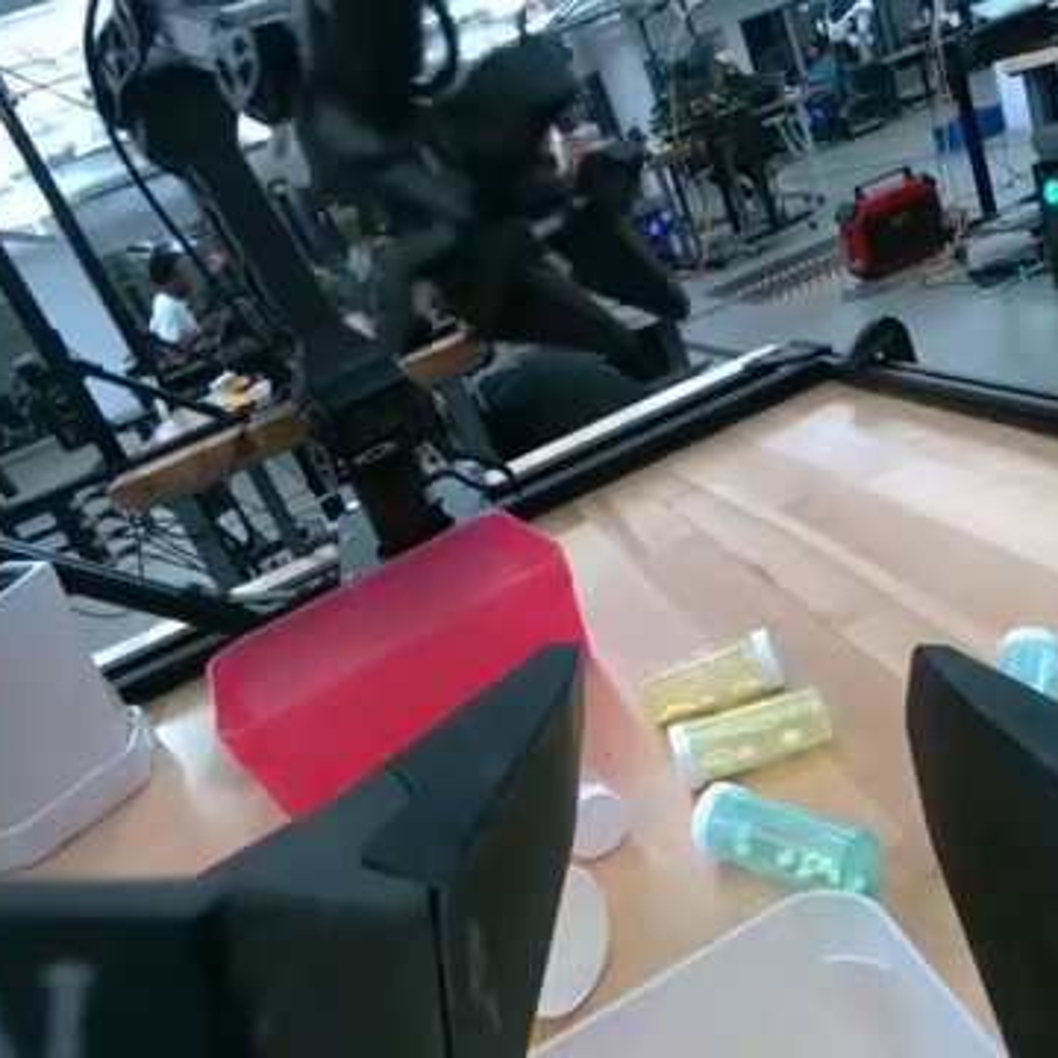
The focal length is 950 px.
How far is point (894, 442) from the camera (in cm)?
62.8
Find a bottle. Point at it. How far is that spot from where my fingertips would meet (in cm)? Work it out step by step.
Where the fingertips would meet: pixel (755, 690), depth ≈ 10.9 cm
Bottle: pixel (794, 847), depth ≈ 30.5 cm
Ahead = object depth − fingertip depth = 30.5 − 10.9 = 19.6 cm
Right of the fingertips ≈ 3.2 cm
Down from the fingertips ≈ 8.5 cm
Straight-line distance = √(ahead² + right² + down²) = √(19.6² + 3.2² + 8.5²) = 21.6 cm
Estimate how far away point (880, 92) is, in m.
4.935
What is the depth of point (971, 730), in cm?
8.5
